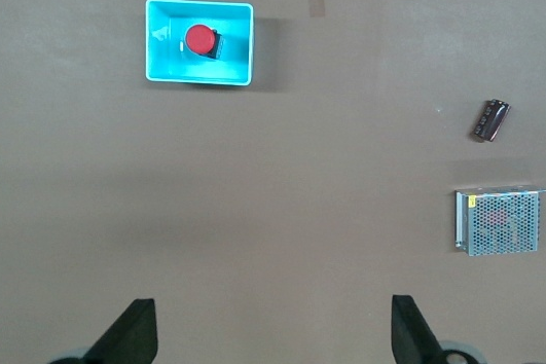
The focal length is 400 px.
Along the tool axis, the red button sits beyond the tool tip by 14.8 in.
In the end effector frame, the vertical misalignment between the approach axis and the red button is 7.2 in up.
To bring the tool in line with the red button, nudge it left.
